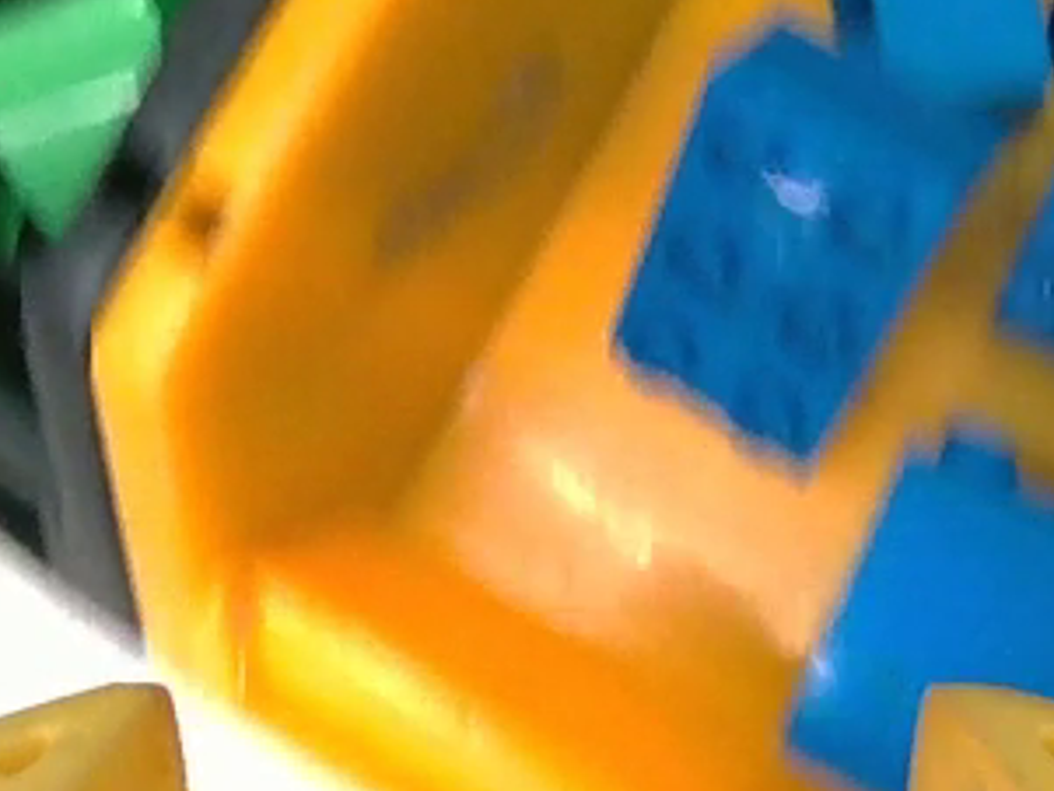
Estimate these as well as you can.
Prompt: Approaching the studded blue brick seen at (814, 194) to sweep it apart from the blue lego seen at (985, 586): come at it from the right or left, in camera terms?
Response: Right

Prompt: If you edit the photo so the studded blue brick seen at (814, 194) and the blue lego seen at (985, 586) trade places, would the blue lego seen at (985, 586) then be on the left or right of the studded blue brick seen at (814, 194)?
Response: Left

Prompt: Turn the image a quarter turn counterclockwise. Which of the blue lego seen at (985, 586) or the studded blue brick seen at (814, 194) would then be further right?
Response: The blue lego

